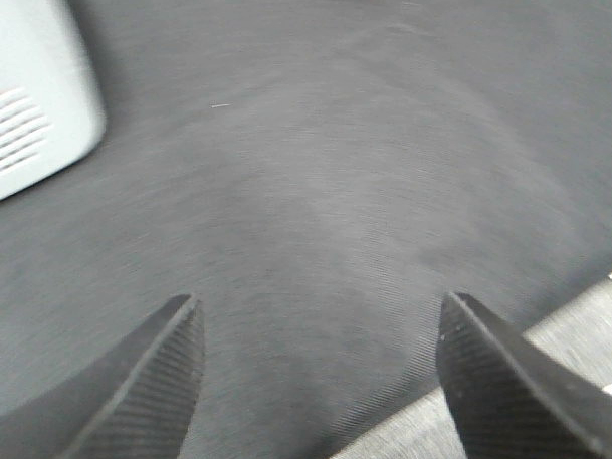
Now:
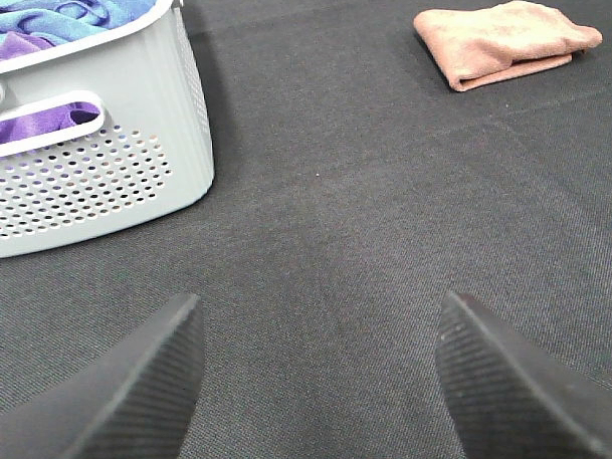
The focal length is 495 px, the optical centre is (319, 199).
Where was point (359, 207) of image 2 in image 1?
[269, 136]
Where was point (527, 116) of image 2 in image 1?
[429, 13]
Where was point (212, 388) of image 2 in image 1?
hidden
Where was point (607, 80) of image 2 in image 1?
out of view
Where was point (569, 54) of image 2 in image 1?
out of view
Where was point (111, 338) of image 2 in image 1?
[16, 325]
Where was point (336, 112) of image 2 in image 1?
[228, 30]
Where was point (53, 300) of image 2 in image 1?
out of view
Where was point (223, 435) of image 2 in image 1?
hidden
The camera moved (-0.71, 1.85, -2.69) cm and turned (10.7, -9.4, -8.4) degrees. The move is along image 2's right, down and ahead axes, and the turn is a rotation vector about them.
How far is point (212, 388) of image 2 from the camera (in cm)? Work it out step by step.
In image 1: hidden, so can't triangulate
Estimated depth: about 35.5 cm
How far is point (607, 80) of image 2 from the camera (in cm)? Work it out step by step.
In image 1: out of view, so can't triangulate
Estimated depth: about 55.4 cm
